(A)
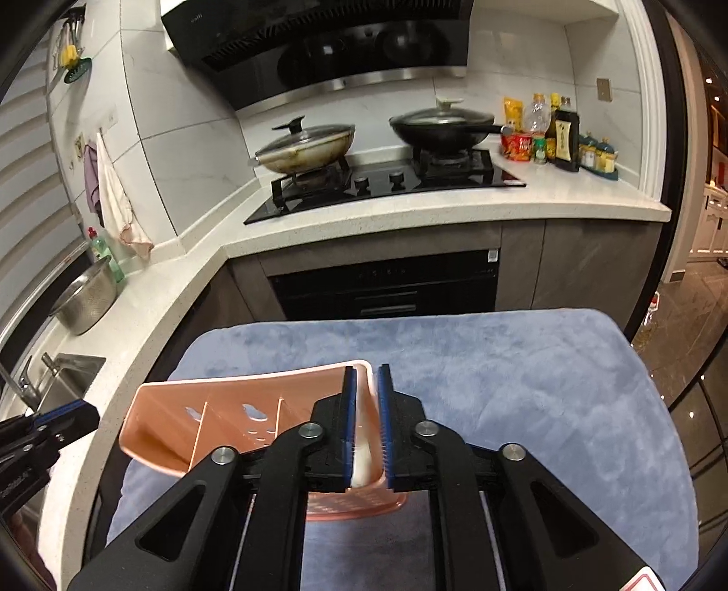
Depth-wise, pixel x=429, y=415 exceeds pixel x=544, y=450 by 7 cm.
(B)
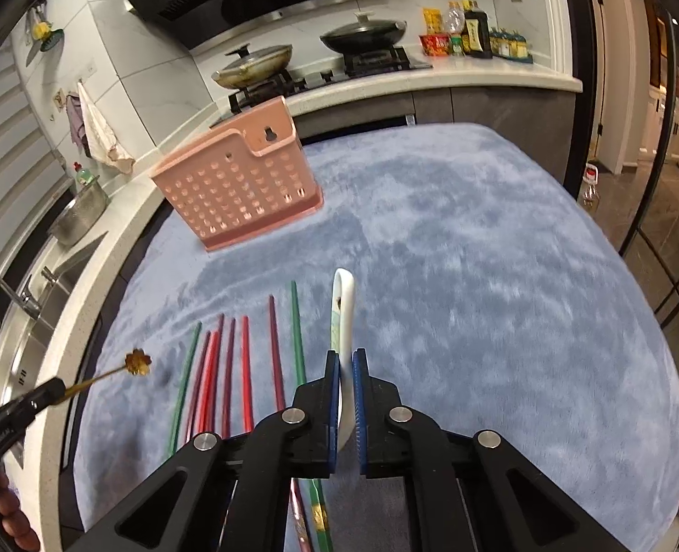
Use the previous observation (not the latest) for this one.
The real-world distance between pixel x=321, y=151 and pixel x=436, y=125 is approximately 32 cm.
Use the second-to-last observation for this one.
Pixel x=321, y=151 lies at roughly 69 cm from the camera.
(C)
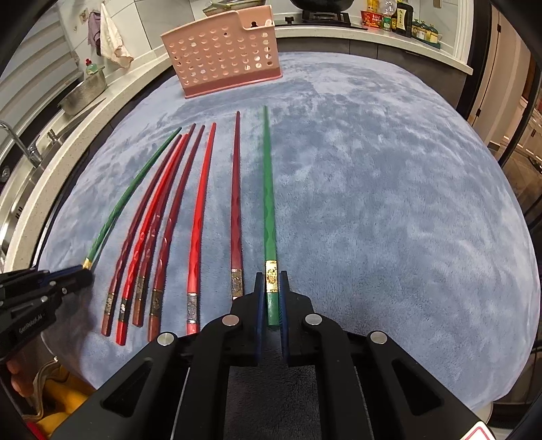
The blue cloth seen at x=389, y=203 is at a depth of 14 cm.
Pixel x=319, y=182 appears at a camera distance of 16 cm.
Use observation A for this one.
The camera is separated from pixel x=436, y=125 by 62 cm.
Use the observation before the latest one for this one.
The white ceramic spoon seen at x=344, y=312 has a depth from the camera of 13 cm.
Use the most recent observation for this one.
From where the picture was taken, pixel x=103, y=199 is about 20 cm away.
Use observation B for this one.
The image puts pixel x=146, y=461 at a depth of 19 cm.
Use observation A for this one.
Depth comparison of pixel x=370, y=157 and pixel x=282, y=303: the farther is pixel x=370, y=157.
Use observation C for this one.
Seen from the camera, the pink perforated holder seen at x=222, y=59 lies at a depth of 26 cm.
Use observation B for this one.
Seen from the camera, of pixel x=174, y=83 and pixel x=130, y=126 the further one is pixel x=174, y=83.
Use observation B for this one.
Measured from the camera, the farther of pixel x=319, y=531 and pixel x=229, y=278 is pixel x=229, y=278.
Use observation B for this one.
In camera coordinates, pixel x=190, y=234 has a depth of 44 cm.
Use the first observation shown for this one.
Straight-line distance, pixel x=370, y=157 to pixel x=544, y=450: 109 cm.
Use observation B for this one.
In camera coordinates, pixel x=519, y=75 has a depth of 57 cm.
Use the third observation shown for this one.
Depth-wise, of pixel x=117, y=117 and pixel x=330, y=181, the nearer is pixel x=330, y=181.
